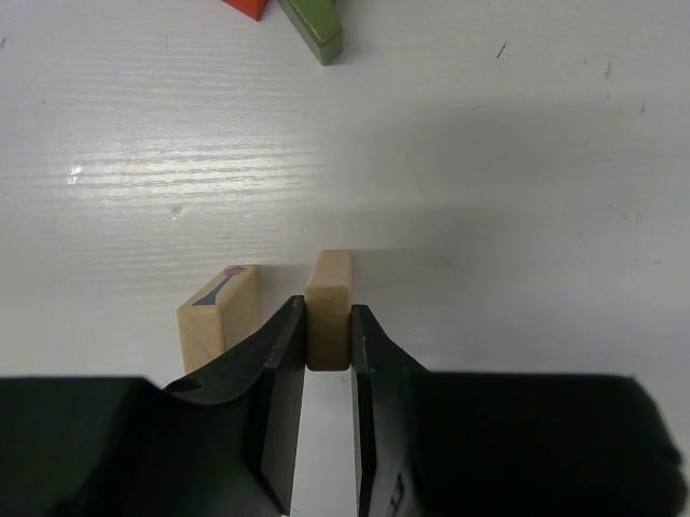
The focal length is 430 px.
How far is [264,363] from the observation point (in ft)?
0.29

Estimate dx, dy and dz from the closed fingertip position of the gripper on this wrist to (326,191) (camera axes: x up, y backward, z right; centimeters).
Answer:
(4.8, -3.6, -0.2)

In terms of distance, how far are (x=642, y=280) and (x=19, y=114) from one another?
0.28m

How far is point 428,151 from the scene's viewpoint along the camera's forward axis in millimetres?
183

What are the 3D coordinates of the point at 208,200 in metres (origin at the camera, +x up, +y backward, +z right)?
(0.027, -0.185, -0.060)

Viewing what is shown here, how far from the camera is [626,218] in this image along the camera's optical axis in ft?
0.62

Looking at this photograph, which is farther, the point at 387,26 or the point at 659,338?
the point at 659,338

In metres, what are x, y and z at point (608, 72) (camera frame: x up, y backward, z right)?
(0.080, -0.177, 0.111)

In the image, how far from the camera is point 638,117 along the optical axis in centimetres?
18.1

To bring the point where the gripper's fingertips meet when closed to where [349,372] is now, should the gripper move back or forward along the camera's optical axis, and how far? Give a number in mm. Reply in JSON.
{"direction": "back", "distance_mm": 65}

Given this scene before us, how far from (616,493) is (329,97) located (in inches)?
6.79

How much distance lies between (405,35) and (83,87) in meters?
0.14

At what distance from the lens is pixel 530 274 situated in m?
0.20

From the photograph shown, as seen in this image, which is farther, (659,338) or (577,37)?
(659,338)

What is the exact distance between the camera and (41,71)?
173mm

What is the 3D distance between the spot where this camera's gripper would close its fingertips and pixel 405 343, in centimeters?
6.5

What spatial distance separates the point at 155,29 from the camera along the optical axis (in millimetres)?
171

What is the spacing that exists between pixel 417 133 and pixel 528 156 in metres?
0.05

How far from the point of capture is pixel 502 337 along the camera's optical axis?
0.20 metres

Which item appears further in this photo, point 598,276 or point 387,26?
point 598,276

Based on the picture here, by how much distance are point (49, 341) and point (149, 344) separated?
0.155 ft

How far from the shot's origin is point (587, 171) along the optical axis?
0.608 feet

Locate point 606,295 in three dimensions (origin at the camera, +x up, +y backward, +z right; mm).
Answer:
(-16, -197, 123)

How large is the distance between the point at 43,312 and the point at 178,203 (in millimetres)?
83

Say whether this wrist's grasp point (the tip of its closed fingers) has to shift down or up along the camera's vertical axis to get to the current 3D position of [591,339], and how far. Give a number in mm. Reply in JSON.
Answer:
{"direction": "down", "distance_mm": 21}
